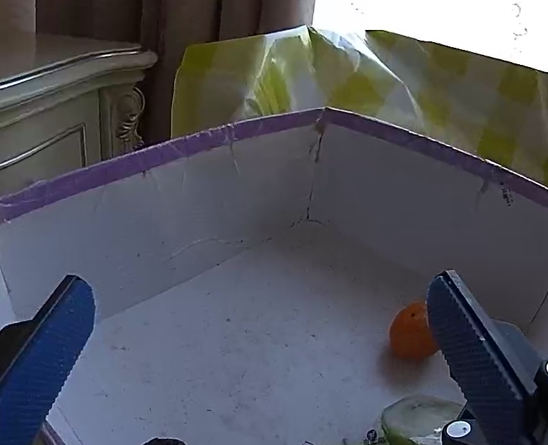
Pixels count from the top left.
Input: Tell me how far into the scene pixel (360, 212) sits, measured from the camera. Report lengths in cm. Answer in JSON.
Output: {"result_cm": 40.4}
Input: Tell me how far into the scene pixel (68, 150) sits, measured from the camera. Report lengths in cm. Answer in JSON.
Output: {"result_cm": 53.2}
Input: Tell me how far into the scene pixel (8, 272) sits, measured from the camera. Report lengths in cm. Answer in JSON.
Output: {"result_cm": 22.1}
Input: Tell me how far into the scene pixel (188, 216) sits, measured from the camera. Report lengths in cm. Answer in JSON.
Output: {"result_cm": 32.5}
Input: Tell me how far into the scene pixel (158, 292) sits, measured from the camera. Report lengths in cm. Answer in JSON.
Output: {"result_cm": 33.1}
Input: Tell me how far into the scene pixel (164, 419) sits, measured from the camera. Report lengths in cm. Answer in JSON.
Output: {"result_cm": 24.0}
